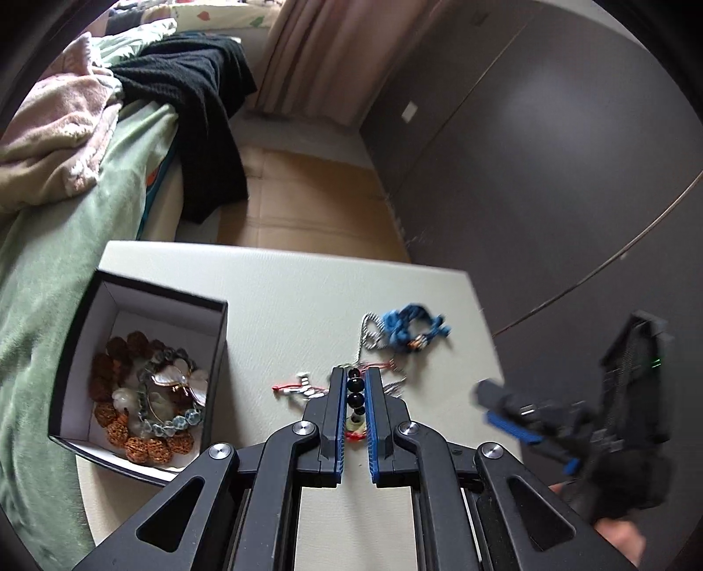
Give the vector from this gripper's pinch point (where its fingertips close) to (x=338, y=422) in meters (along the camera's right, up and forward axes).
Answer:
(-0.005, -0.006, -0.043)

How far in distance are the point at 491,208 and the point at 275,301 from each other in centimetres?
67.6

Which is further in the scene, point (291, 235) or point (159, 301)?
point (291, 235)

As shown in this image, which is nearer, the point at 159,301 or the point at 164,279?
the point at 159,301

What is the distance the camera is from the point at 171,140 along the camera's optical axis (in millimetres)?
337

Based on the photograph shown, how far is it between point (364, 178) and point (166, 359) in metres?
1.183

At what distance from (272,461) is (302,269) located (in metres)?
0.200

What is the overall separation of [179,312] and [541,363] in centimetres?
67.7

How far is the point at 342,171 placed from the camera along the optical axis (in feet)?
3.607

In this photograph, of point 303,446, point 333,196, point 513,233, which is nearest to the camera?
point 303,446

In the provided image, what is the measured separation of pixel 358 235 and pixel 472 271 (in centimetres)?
41.5

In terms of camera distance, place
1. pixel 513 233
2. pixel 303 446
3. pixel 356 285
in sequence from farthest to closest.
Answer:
pixel 513 233 → pixel 356 285 → pixel 303 446

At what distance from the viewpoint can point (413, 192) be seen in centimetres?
96.2

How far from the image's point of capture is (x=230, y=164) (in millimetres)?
612

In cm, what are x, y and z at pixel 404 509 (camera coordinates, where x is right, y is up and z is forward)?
(4.3, -17.0, 17.6)

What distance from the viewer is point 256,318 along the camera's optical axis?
20.7 centimetres

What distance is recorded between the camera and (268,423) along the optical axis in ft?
0.568

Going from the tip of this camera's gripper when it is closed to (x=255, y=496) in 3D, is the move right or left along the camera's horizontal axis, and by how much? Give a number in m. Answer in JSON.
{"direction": "left", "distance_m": 0.023}

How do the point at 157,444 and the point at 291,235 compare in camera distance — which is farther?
the point at 291,235

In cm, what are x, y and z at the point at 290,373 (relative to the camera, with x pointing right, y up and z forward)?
(-4.8, -5.2, 19.9)

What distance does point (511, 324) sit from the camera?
60.4cm

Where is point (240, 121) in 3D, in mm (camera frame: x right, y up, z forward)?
(-554, 900, 1013)

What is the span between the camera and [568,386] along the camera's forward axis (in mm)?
440

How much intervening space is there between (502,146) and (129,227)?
0.860 m

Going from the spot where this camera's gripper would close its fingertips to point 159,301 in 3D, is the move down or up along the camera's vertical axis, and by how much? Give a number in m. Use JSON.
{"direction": "up", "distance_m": 0.037}

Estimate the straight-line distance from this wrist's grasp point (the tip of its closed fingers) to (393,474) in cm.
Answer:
6.6

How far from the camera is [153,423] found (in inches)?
4.98
